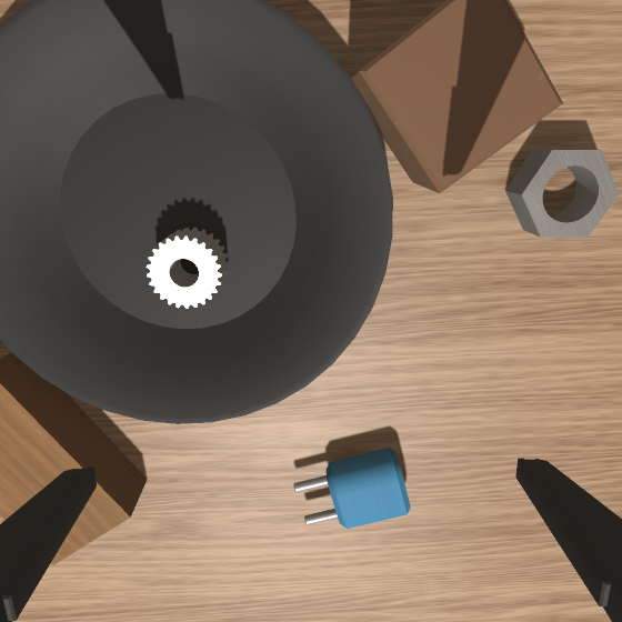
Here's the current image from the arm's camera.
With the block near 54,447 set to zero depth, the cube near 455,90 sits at -57 millimetres.
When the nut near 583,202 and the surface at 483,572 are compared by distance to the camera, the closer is the nut near 583,202.
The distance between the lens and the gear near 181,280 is 206 millimetres.
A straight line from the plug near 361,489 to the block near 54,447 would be 130 millimetres long.
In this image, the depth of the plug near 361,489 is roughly 233 millimetres.
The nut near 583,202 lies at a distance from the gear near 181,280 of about 160 millimetres.
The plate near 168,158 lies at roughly 203 millimetres from the camera.
